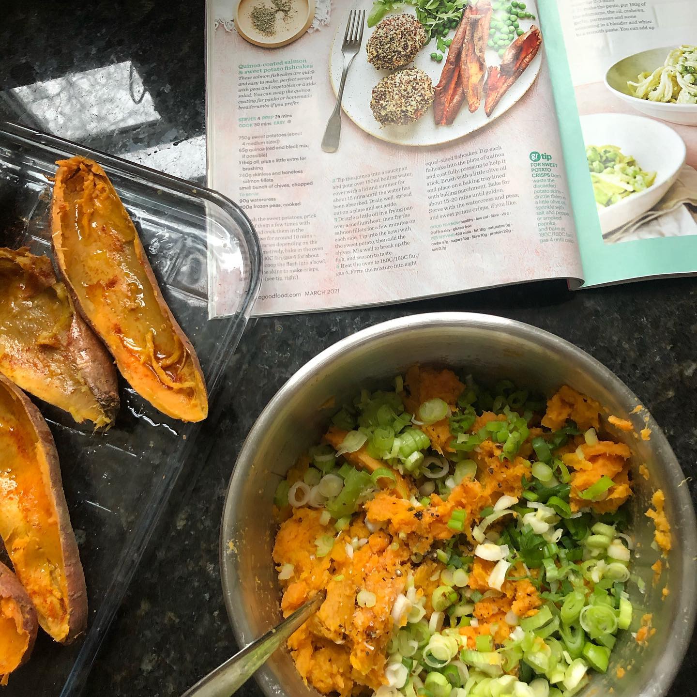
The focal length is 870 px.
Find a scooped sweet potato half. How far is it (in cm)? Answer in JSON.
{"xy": [122, 291], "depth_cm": 48.4}
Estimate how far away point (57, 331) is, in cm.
48.1
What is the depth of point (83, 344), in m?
0.473
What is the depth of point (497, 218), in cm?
49.4
